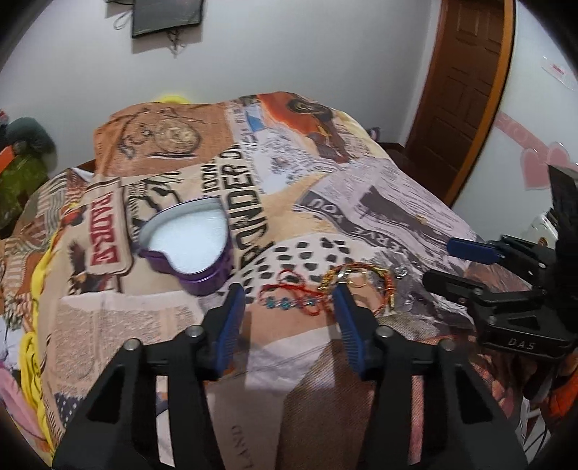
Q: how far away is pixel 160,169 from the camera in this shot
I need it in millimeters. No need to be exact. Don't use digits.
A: four hundred four millimetres
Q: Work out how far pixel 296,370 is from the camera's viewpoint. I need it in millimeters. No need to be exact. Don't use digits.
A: one hundred twelve millimetres
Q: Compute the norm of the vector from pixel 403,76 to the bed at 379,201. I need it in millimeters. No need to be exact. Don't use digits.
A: one thousand nine hundred seventy-six millimetres
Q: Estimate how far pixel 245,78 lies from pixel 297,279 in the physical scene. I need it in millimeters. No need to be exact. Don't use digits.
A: one thousand three hundred ninety-four millimetres
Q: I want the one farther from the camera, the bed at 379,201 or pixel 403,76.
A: pixel 403,76
